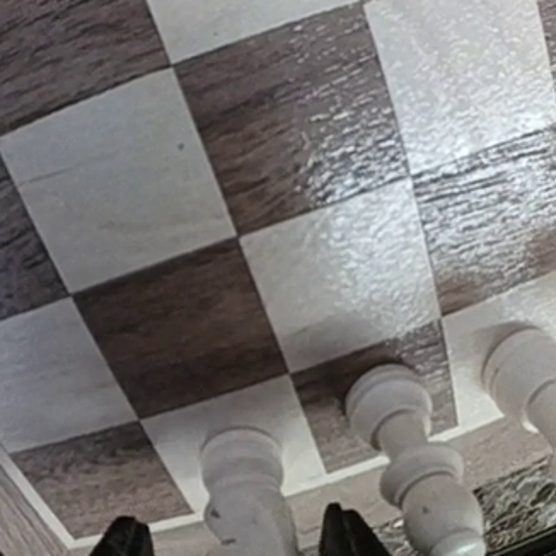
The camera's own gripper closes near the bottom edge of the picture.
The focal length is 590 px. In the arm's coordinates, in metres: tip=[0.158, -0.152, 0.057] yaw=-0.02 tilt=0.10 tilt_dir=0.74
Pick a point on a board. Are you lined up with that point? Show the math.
Board: at (205, 125)
Where the gripper would land: (238, 539)
Error right in the picture: about -0.002 m
Error up in the picture: about 0.067 m
Picture right, in the arm's axes = (cos(yaw), sin(yaw)) = (cos(-0.02), sin(-0.02)) = (1.000, -0.020)
Picture up, in the arm's axes = (-sin(yaw), cos(yaw)) = (0.020, 1.000)
Move = error right * picture right + error up * picture up = -0.002 * (1.000, -0.020) + 0.067 * (0.020, 1.000) = (-0.001, 0.067) m
New position = tip + move = (0.158, -0.152) + (-0.001, 0.067) = (0.157, -0.085) m
Length of the move = sqrt((-0.001)^2 + 0.067^2) = 0.067 m
Lined up (within 0.02 m)? 0.067 >= 0.02, so no
